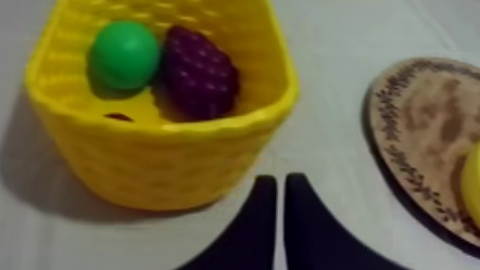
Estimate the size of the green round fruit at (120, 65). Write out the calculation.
Actual size ≈ 6.8 cm
Opposite edges: (110, 91), (138, 23)
Size in the image = √((138 − 110)² + (91 − 23)²) = 74 px
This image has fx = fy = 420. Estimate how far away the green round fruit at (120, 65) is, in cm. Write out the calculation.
Distance from the camera = focal length × actual size ÷ size in the image = 420 × 6.8 ÷ 74 = 38.6 cm
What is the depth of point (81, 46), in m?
0.352
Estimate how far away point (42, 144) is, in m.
0.330
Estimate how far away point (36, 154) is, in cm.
32.0
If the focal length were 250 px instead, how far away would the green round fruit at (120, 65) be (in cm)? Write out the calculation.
Distance from the camera = focal length × actual size ÷ size in the image = 250 × 6.8 ÷ 74 = 23.0 cm
